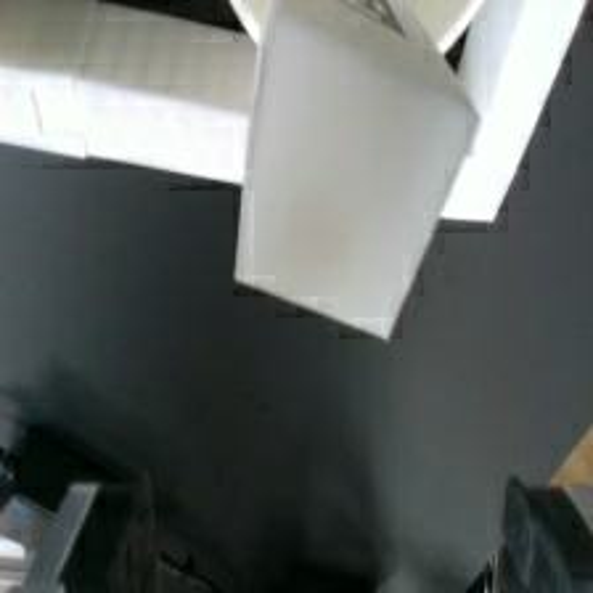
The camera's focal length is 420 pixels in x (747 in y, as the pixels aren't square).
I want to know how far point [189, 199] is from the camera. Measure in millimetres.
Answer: 219
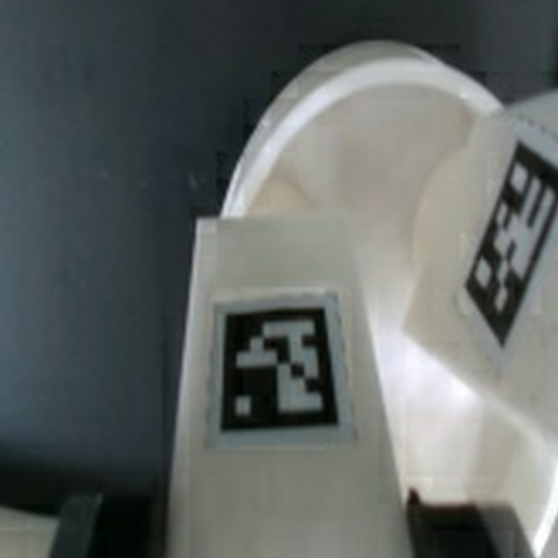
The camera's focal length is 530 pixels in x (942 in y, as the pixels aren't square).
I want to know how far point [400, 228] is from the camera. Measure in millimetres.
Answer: 164
